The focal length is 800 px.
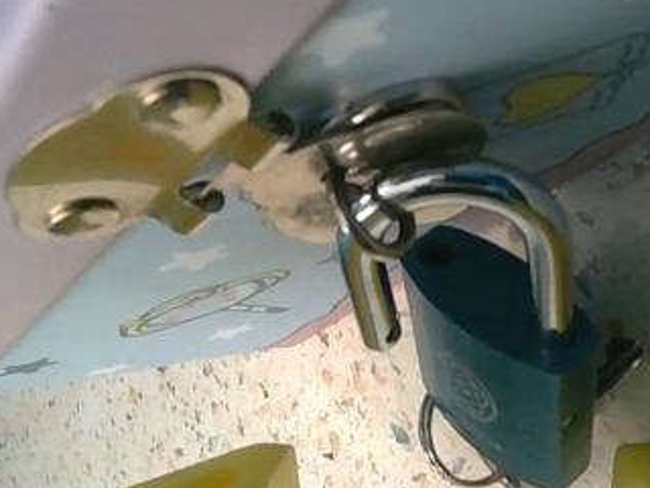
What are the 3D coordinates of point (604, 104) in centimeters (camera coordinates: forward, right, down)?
(7.8, 2.8, -1.4)

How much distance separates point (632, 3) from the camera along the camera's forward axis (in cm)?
5.8

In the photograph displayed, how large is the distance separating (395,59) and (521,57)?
0.48 inches

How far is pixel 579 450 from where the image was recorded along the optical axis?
84mm

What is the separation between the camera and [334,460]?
0.143 m

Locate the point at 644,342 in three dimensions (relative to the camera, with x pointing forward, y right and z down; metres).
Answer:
(0.094, 0.039, 0.012)

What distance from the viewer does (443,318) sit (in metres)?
0.080

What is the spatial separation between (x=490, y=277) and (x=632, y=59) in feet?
0.087

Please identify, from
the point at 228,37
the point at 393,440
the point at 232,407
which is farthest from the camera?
the point at 232,407

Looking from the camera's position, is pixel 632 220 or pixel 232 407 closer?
pixel 632 220

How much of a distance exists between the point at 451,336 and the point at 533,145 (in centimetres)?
2.2

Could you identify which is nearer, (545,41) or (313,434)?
(545,41)

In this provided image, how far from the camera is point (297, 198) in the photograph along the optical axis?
0.072m

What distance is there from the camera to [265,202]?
71mm

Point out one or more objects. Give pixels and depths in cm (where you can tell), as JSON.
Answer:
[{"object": "padlock", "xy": [492, 354], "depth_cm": 7.7}, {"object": "brass hasp", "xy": [137, 171]}]

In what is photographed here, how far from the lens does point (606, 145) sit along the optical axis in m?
0.090

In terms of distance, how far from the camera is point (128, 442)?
0.208 m
